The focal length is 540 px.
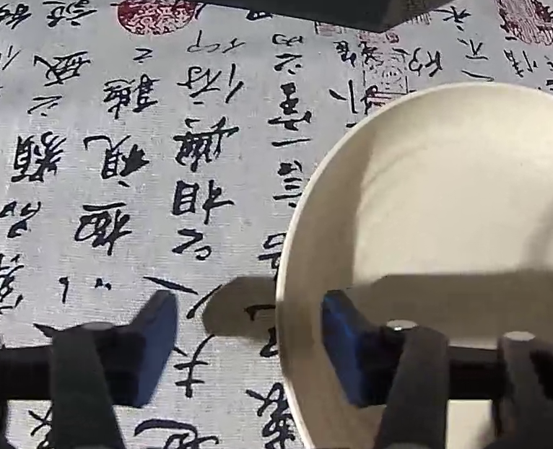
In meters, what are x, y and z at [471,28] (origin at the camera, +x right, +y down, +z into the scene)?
(0.110, -0.107, 0.274)

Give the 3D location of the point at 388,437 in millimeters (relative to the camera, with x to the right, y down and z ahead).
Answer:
(15, 29, 69)

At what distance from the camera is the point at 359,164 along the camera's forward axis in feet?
0.672

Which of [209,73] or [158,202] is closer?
[158,202]

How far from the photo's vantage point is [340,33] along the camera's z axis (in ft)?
0.859

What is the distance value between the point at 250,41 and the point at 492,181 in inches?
5.21

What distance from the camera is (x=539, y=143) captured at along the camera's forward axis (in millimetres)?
225

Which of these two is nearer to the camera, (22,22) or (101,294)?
(101,294)

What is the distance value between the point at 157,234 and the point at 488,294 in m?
0.132

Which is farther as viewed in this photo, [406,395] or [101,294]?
[101,294]

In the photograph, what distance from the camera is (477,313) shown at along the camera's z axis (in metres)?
0.197

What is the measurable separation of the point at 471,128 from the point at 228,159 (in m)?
0.107

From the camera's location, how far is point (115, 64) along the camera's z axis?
9.38 inches

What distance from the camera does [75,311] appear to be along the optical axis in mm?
185

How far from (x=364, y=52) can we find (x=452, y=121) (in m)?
0.062

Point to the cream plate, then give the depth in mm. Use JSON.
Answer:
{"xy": [505, 252], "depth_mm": 212}

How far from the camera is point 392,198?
0.707 ft

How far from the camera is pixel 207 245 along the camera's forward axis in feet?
0.666
